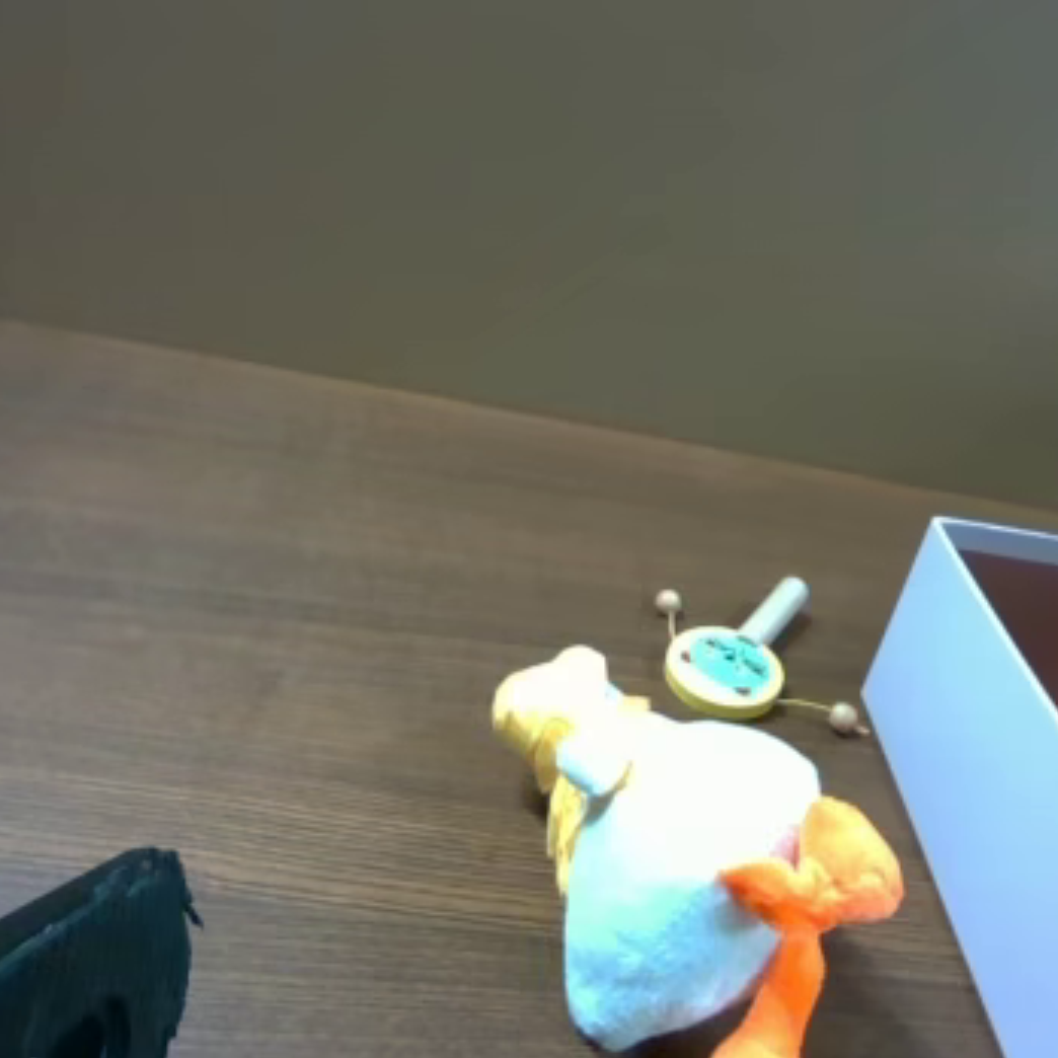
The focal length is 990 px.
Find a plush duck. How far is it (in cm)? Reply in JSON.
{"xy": [715, 864], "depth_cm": 23.7}
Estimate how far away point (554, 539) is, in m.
0.49
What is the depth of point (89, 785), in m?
0.30
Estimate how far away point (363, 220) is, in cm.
54.8
